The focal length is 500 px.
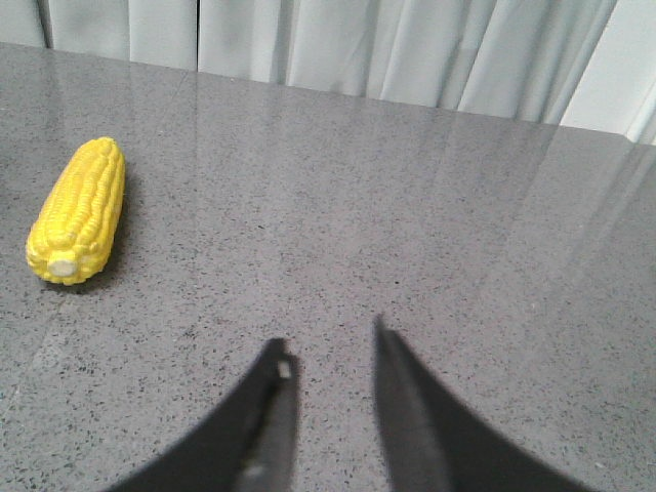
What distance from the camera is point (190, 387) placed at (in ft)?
0.977

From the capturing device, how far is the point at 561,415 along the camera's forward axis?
12.87 inches

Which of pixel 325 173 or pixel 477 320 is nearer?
pixel 477 320

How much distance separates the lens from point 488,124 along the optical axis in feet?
2.428

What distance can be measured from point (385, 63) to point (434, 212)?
1.000ft

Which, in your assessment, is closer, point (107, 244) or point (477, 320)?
point (107, 244)

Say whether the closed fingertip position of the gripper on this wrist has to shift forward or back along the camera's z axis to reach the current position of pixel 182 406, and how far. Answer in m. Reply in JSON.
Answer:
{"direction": "forward", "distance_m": 0.171}

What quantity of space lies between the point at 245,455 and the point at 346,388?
256mm

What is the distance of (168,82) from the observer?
0.664m

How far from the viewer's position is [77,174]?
373mm

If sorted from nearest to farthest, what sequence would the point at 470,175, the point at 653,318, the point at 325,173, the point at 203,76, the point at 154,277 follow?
1. the point at 154,277
2. the point at 653,318
3. the point at 325,173
4. the point at 470,175
5. the point at 203,76

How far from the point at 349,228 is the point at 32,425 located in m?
0.283

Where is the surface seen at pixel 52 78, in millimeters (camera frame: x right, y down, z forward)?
(-327, -187, 613)

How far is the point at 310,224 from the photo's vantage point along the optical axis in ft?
1.488

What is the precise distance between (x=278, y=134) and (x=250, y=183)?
0.122 m

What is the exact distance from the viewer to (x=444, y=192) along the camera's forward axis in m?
0.547

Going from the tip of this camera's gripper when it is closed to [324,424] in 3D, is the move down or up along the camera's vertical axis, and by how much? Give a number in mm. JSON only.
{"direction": "down", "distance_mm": 78}

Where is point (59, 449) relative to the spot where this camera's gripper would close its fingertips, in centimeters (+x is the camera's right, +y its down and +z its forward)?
(-13.6, 7.6, 14.0)

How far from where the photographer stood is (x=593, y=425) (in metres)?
0.324

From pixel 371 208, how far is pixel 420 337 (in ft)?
0.546

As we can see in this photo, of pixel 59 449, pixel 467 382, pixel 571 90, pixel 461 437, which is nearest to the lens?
pixel 461 437

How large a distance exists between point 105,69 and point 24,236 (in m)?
0.361

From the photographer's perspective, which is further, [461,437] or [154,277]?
[154,277]

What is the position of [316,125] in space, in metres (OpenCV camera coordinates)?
(-0.011, -0.136, 0.633)

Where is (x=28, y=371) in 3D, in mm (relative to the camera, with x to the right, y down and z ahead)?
(-168, 78, 289)

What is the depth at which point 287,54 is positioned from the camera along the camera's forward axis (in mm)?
712

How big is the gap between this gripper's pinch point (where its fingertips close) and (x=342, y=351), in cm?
22.9
